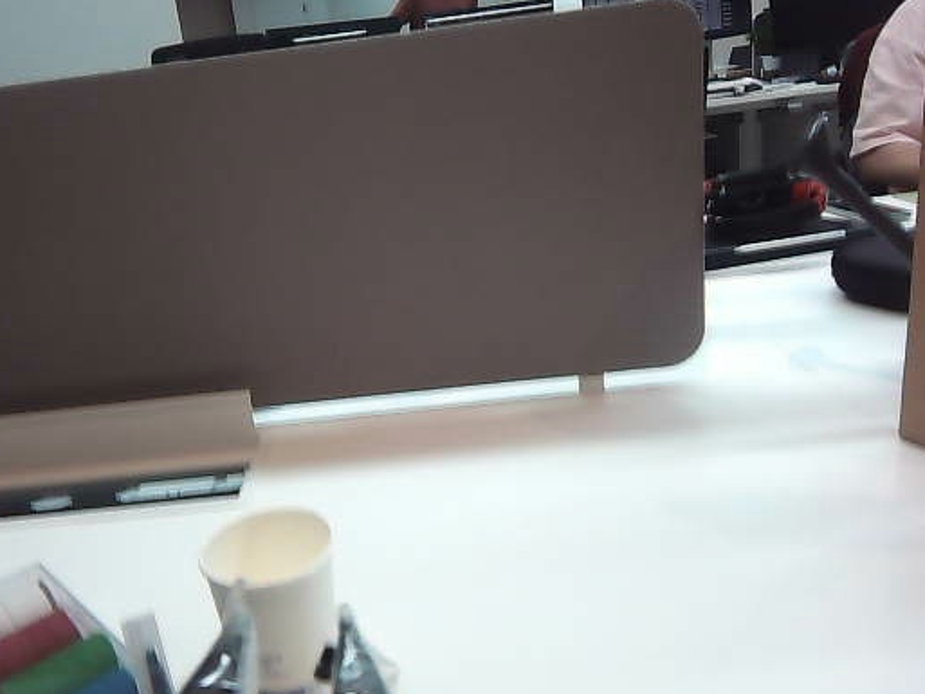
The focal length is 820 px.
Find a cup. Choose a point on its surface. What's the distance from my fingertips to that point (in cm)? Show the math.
Where the fingertips would meet: pixel (290, 630), depth ~ 9.6 cm
Cup: pixel (278, 548), depth ~ 46.4 cm
Forward = object depth - fingertip depth = 46.4 - 9.6 = 36.8 cm
Right of the fingertips ~ -4.1 cm
Down from the fingertips ~ 9.7 cm
Distance = sqrt(forward**2 + right**2 + down**2) = sqrt(36.8**2 + (-4.1)**2 + 9.7**2) = 38.3 cm
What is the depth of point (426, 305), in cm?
74.7
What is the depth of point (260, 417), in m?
0.831
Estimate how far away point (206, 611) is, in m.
0.531
